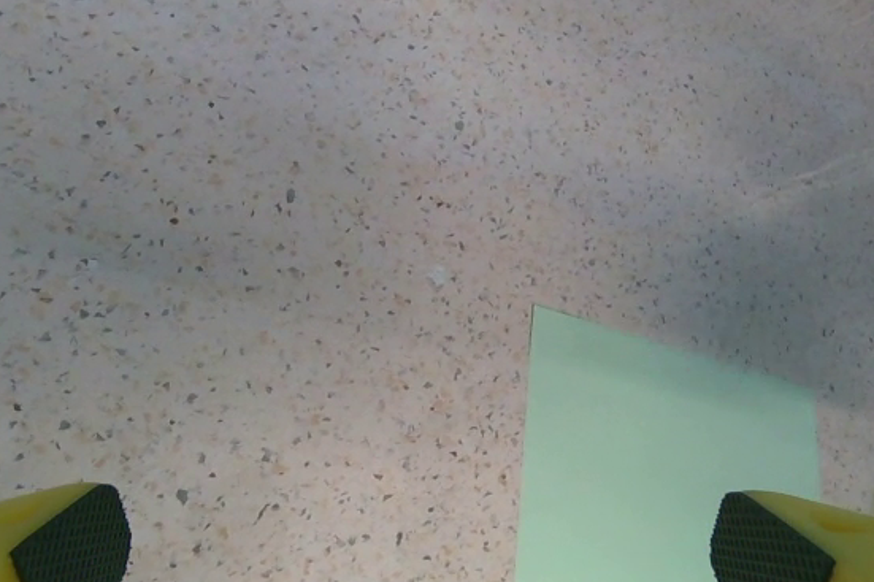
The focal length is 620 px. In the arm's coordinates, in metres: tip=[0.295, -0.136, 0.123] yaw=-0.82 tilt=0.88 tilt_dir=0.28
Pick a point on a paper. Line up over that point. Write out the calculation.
Paper: pixel (641, 430)
Spot straight below the gripper: (241, 493)
Error right in the picture ≈ 0.171 m
Error up in the picture ≈ 0.025 m
Picture right, in the arm's axes = (cos(yaw), sin(yaw)) = (cos(-0.82), sin(-0.82)) = (0.682, -0.731)
Picture up, in the arm's axes = (-sin(yaw), cos(yaw)) = (0.731, 0.682)
Move = error right × picture right + error up × picture up = 0.171 × (0.682, -0.731) + 0.025 × (0.731, 0.682) = (0.135, -0.108) m
New position = tip + move = (0.295, -0.136) + (0.135, -0.108) = (0.430, -0.244) m
Length of the move = √(0.135² + (-0.108)²) = 0.173 m
Already lined up (within 0.02 m)? 0.173 ≥ 0.02, so no
